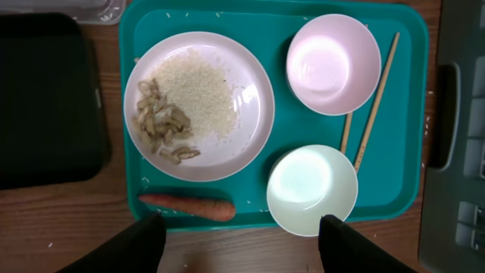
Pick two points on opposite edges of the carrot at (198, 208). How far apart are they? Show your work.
Physical size ≈ 11.7 cm
Opposite edges: (146, 203), (234, 212)
Apparent size = sqrt((234 - 146)^2 + (212 - 203)^2) = 88 px
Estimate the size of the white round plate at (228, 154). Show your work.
Physical size ≈ 18.7 cm
Opposite edges: (123, 106), (273, 106)
Apparent size = 273 - 123 = 150 px
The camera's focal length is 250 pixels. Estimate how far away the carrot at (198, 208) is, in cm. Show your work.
Distance from the camera = focal length * physical size / apparent size = 250 * 11.7 / 88 = 33.2 cm
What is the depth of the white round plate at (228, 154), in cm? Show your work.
Distance from the camera = focal length * physical size / apparent size = 250 * 18.7 / 150 = 31.2 cm
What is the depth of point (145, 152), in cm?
31.0
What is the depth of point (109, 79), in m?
0.313
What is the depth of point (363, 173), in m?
0.365
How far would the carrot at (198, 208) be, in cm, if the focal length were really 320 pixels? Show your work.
Distance from the camera = focal length * physical size / apparent size = 320 * 11.7 / 88 = 42.5 cm
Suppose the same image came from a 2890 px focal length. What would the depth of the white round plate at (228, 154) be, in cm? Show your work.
Distance from the camera = focal length * physical size / apparent size = 2890 * 18.7 / 150 = 360.3 cm
